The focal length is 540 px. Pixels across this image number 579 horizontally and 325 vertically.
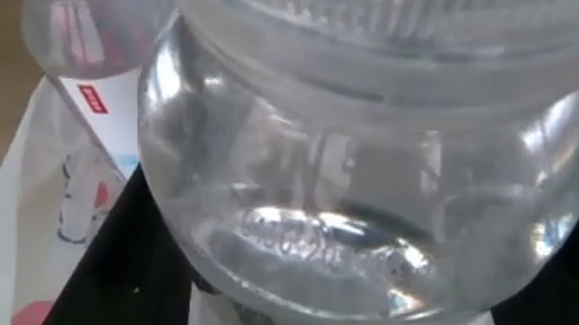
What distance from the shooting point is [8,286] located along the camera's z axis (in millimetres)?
221

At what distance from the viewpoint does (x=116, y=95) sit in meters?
0.187

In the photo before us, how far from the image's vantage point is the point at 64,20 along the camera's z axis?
166 mm

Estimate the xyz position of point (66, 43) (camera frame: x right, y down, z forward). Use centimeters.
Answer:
(-7.2, -3.9, 16.9)

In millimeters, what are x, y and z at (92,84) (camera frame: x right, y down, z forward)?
(-68, -27, 179)

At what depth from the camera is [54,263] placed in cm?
25.6

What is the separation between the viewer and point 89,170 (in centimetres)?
28.1

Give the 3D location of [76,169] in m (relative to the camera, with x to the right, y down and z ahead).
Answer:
(-0.111, 0.003, 0.274)

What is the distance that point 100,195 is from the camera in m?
0.288

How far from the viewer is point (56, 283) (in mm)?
252

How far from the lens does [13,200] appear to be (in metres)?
0.232

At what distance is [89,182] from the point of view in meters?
0.282
